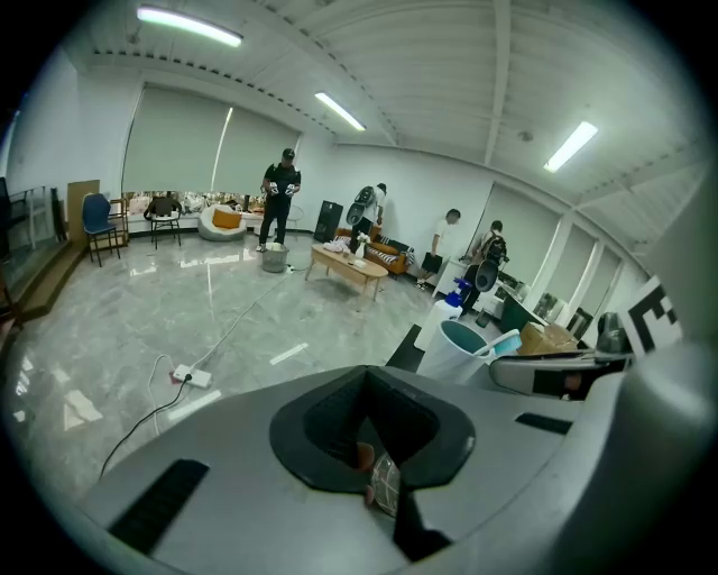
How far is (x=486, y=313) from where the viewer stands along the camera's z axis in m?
2.548

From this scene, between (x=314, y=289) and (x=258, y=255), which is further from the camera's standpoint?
(x=258, y=255)

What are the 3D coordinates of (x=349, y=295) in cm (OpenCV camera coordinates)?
(-17.4, 13.8, 206.8)

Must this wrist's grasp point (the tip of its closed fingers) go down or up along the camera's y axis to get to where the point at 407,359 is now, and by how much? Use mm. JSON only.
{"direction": "down", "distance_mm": 90}

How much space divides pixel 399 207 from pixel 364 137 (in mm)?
1962

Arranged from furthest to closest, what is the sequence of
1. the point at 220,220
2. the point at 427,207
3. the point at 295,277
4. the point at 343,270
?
the point at 427,207 → the point at 220,220 → the point at 295,277 → the point at 343,270

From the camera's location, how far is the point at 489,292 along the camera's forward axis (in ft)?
8.085

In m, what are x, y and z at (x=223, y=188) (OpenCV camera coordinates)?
(-2.769, -1.916, 2.519)

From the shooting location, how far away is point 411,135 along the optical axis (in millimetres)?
2669

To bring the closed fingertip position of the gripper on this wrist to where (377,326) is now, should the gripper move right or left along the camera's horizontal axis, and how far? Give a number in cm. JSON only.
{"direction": "right", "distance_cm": 13.2}

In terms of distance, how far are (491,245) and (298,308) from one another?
8.493 ft

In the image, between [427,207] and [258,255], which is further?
[427,207]

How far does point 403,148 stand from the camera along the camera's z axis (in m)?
3.062

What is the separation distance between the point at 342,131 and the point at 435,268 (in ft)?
12.985

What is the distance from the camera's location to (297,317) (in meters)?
1.422

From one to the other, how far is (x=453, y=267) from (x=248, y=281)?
3.025m

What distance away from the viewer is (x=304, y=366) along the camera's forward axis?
1.011m

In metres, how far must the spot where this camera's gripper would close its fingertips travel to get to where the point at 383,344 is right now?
1.433

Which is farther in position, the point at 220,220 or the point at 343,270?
the point at 220,220

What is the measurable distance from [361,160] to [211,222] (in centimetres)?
346.6

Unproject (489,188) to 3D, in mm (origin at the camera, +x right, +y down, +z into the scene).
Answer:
(2409, -1851, 2540)

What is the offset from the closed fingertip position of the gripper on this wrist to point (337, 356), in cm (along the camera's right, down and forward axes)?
(-20.2, 47.3, 106.7)

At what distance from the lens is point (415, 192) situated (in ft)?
10.481

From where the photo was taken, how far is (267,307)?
1.398 meters

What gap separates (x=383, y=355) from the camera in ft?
4.340

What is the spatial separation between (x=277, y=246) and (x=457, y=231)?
3.164m

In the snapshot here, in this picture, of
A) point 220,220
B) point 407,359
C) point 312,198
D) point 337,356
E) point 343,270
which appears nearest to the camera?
point 407,359
